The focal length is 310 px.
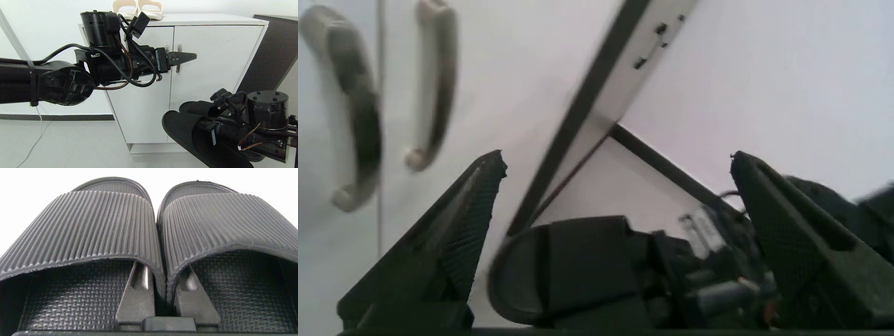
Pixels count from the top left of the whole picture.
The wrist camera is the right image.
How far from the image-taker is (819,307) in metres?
0.074

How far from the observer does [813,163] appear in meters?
0.855

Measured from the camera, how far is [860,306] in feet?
0.207

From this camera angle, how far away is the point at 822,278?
73 millimetres

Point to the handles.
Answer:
(433, 93)

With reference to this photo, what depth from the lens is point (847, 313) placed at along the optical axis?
0.218ft

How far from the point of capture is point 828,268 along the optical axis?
0.234 feet
